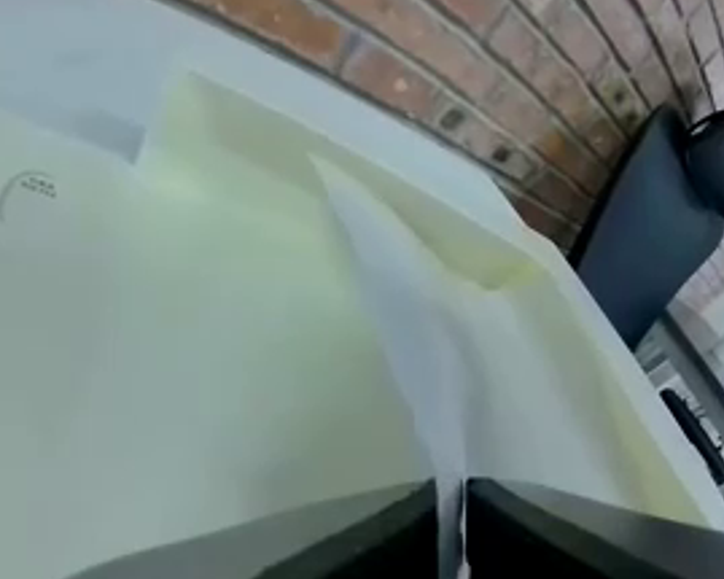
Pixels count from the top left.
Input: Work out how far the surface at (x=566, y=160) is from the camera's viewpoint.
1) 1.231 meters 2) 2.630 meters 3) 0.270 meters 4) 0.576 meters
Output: 4)
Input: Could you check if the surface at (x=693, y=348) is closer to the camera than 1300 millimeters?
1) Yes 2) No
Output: 1)
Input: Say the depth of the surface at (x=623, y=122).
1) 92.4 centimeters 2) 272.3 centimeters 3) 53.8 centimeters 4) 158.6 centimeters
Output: 3)
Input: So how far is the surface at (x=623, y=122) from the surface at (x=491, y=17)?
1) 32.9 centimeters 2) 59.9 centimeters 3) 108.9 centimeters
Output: 1)
